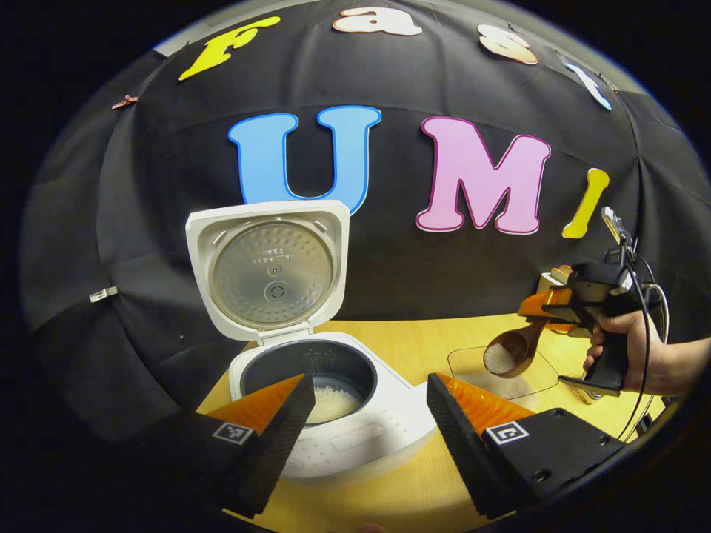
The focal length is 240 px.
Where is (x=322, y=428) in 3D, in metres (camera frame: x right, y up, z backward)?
(-0.034, -0.172, -0.174)

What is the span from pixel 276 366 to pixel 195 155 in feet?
1.853

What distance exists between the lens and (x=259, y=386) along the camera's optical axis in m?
0.311

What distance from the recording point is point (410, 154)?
43.5 cm

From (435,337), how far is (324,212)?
0.501 meters

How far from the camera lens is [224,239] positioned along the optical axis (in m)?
0.282

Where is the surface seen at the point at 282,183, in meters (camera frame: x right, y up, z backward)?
(-0.159, 0.202, -0.469)

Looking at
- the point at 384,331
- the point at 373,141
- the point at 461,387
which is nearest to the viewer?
the point at 461,387

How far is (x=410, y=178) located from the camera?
1.519 ft

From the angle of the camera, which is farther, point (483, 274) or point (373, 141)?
point (483, 274)

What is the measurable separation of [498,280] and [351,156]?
549mm

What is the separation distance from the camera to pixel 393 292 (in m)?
0.630

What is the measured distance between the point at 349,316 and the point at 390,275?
0.640 ft

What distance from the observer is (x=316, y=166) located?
452 mm

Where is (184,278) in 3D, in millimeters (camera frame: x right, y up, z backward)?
(-510, -36, -575)

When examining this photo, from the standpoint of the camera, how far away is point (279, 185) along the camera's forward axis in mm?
469

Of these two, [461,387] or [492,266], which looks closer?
[461,387]

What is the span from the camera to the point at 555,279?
1.878 ft

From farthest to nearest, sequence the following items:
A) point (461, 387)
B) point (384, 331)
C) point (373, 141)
point (384, 331), point (373, 141), point (461, 387)

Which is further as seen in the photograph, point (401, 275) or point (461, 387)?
point (401, 275)

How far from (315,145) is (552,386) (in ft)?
2.662

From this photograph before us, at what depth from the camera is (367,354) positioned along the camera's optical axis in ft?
1.194

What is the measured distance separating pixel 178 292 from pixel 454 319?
2.865ft
